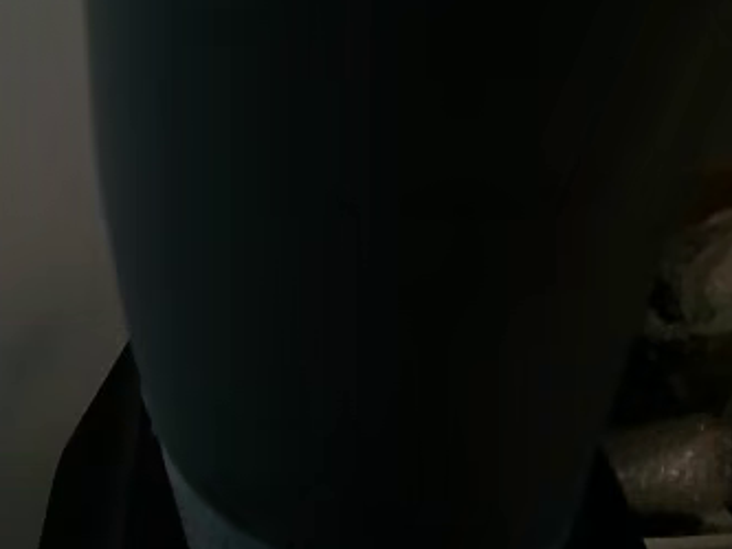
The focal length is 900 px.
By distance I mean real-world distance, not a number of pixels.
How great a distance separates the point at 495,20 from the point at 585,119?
0.041 feet

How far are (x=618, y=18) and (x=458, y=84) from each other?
17 millimetres

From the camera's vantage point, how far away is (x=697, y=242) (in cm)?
76.1

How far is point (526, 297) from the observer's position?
0.248ft

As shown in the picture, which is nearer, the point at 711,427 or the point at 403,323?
the point at 403,323

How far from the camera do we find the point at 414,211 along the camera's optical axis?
7.2cm

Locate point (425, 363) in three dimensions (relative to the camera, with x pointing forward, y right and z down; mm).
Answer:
(74, 5, 7)

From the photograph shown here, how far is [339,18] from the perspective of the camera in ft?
0.23

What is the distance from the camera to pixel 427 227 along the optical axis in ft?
0.24

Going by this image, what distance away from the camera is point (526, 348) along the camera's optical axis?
0.252 feet

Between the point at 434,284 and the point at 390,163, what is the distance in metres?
0.01

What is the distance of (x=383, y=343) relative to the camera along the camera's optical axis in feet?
0.24

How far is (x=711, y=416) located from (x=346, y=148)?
680 mm

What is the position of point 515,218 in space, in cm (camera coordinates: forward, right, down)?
(7.4, 1.2, -0.5)

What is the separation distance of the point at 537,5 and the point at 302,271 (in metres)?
0.03

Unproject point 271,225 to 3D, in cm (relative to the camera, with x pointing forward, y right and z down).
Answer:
(7.4, -0.8, -0.4)

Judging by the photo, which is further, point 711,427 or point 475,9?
point 711,427

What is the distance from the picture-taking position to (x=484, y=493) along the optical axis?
3.03 inches

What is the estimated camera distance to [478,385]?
7.6 centimetres

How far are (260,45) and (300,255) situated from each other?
1.8cm
